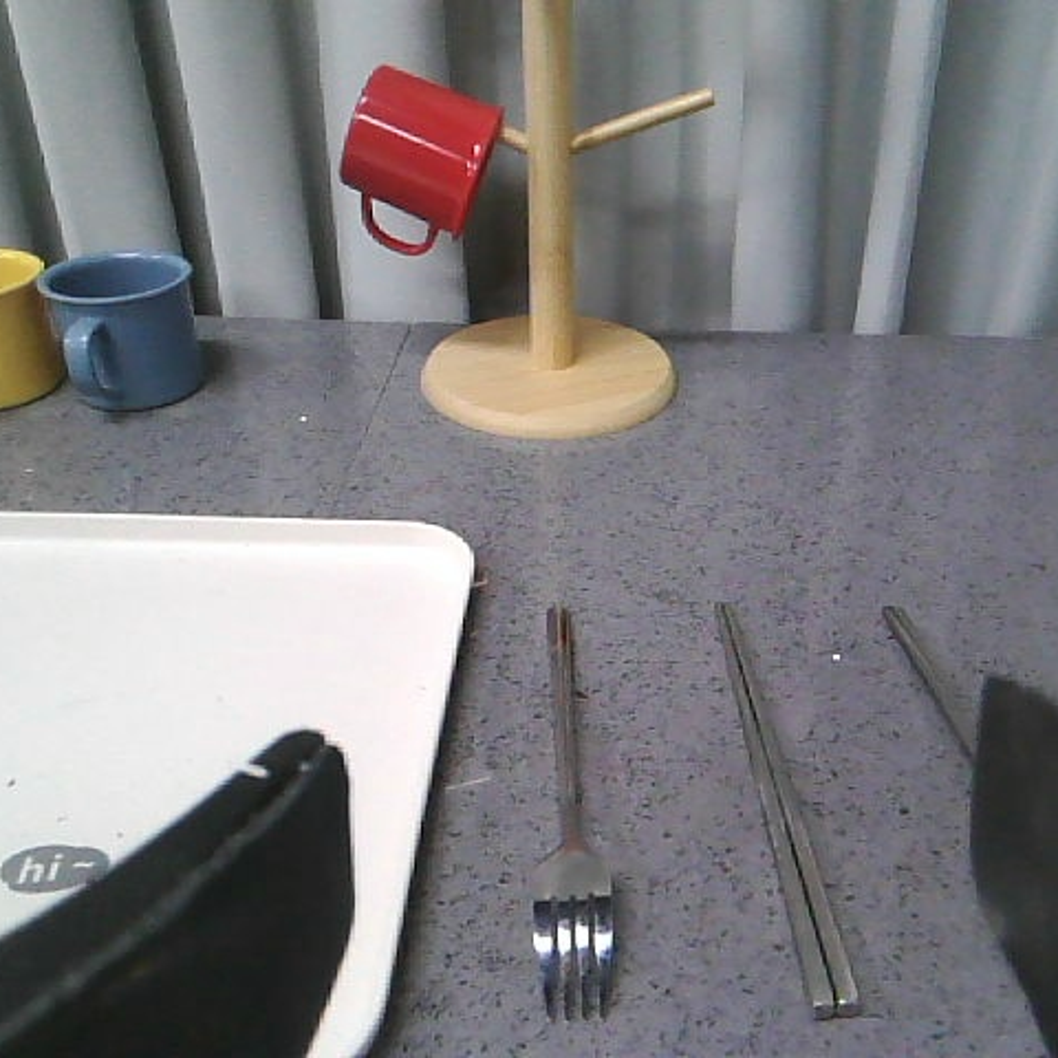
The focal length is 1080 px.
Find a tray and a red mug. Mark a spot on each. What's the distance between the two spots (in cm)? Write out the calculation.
Tray: pixel (133, 651), depth ≈ 42.8 cm
Red mug: pixel (422, 137), depth ≈ 55.4 cm
Offset in the image plane ≈ 25.8 cm
Depth offset = 55.4 − 42.8 = 12.6 cm
Straight-line distance = √(offset in the image plane² + depth offset²) = √(25.8² + 12.6²) = 28.7 cm
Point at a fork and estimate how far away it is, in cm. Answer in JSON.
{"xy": [574, 915], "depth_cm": 33.3}
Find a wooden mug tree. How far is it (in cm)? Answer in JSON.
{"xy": [549, 373], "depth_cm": 63.0}
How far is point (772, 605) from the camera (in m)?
0.471
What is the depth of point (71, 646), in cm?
42.9
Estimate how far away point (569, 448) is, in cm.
58.0
